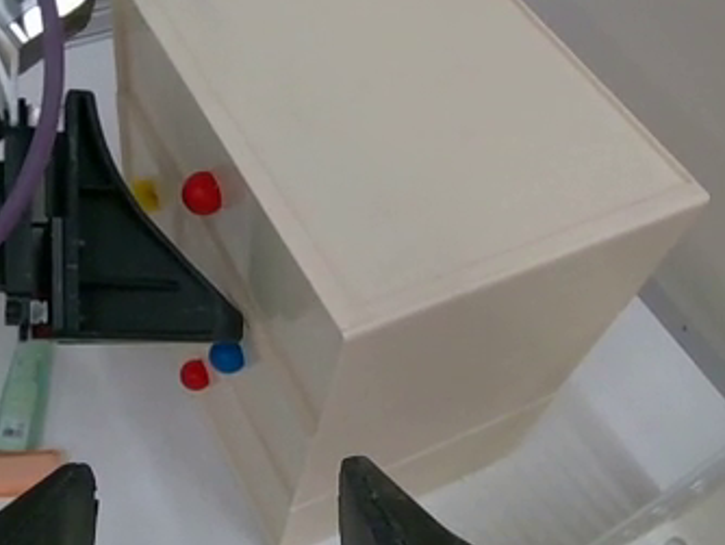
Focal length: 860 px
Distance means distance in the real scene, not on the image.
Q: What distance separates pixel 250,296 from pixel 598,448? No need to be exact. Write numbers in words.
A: Thirty centimetres.
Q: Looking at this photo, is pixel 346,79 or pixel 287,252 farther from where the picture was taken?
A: Pixel 346,79.
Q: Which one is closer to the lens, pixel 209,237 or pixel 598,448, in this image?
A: Pixel 209,237.
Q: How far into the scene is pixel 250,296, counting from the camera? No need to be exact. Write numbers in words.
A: Thirty-seven centimetres.
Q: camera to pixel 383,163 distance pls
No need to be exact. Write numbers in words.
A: Thirty-five centimetres.
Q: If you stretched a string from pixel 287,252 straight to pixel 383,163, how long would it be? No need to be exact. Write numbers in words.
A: Six centimetres.
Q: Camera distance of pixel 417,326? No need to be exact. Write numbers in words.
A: Thirty-two centimetres.
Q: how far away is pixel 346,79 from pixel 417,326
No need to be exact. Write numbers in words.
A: Twelve centimetres.
